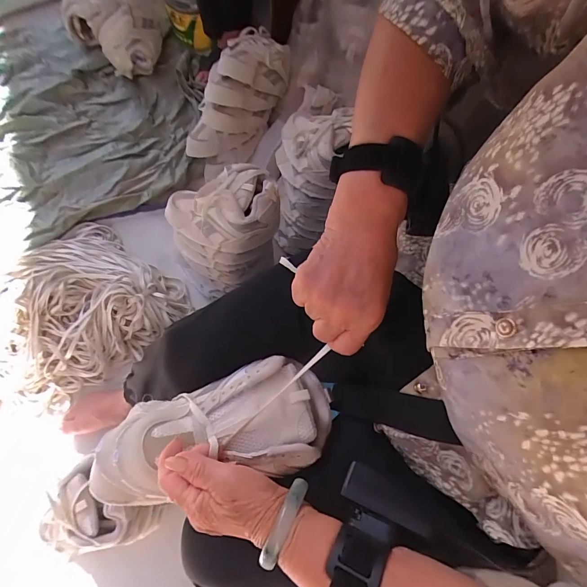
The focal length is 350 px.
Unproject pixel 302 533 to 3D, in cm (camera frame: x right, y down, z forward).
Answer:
(0.6, 17.7, 26.0)

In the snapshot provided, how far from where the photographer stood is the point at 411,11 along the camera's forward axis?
0.25m

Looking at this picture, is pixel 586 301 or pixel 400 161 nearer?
pixel 586 301

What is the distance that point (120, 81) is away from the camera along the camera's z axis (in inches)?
39.98

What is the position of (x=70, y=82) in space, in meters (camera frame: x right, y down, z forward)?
(-0.616, -0.585, 0.979)

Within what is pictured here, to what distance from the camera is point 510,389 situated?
0.18 meters

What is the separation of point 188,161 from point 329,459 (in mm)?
832

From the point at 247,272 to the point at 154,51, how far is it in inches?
33.38

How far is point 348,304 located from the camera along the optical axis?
264mm

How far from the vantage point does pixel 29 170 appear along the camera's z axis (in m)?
0.90

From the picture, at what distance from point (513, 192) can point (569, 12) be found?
10.9 centimetres

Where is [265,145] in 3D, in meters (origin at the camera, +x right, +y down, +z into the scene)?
(-0.069, -0.364, 0.869)

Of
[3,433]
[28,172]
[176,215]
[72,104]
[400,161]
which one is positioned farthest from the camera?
[72,104]

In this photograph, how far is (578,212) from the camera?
0.563ft

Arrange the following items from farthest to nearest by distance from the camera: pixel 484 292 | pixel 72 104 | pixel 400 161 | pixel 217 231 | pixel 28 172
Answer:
pixel 72 104 → pixel 28 172 → pixel 217 231 → pixel 400 161 → pixel 484 292

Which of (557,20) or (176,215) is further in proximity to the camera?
(176,215)

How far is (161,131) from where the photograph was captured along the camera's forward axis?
1.01 meters

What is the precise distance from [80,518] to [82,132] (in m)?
0.94

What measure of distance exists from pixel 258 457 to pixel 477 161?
0.998 feet

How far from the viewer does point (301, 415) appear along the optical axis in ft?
1.16

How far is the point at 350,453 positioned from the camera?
1.379 ft

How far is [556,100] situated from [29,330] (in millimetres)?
883

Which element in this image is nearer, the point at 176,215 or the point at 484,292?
the point at 484,292
